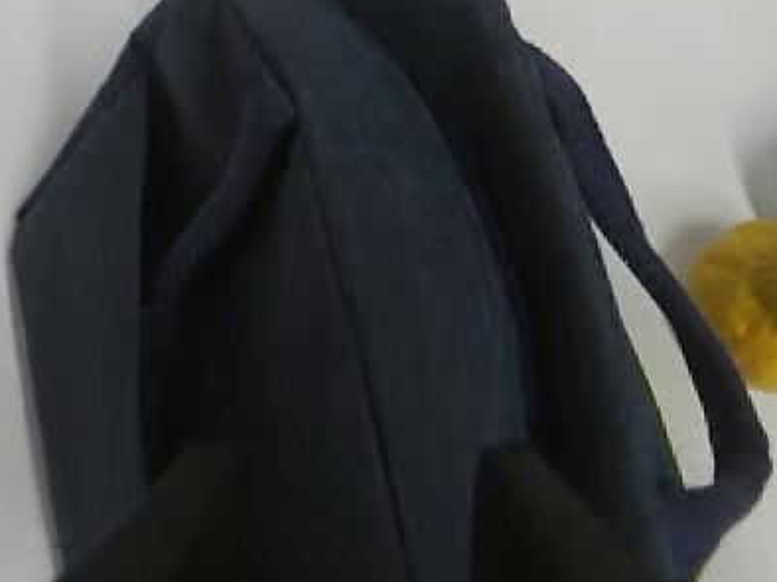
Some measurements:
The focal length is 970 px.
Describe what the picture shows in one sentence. A dark navy fabric bag with a looped handle lies open on a white surface, with a fuzzy yellow object to its right.
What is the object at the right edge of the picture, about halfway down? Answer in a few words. A fuzzy, round yellow object
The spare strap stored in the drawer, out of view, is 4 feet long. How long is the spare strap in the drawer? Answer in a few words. 4 feet
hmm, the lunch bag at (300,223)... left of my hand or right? Left.
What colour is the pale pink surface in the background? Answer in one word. White
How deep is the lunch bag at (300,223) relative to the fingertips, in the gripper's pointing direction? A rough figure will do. 11 cm.
